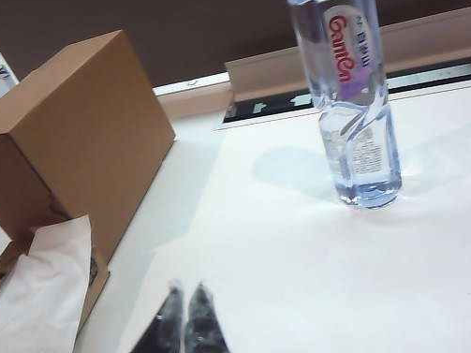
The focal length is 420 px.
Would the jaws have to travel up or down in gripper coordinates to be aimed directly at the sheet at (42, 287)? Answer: down
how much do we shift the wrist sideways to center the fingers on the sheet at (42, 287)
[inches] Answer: 6.0 inches left
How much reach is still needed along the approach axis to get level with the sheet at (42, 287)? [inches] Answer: about 6.6 inches
